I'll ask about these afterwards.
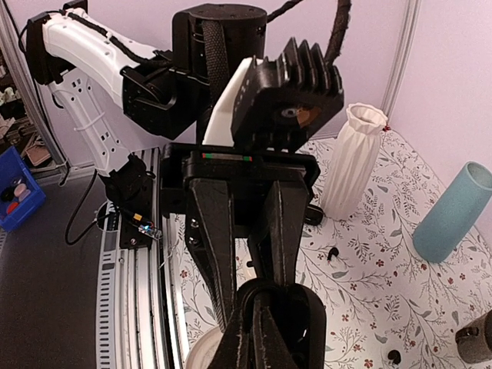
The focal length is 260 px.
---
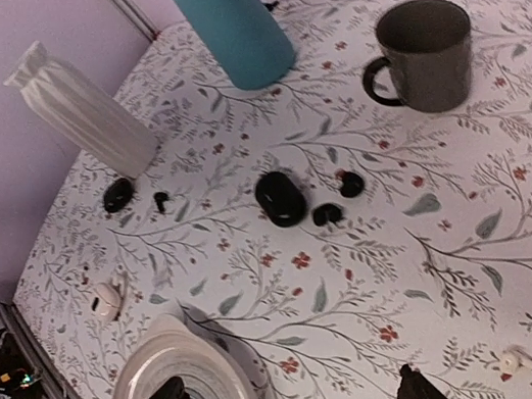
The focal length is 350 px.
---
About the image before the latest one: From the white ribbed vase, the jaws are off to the left as seen in the photo.
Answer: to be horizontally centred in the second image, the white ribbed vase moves right.
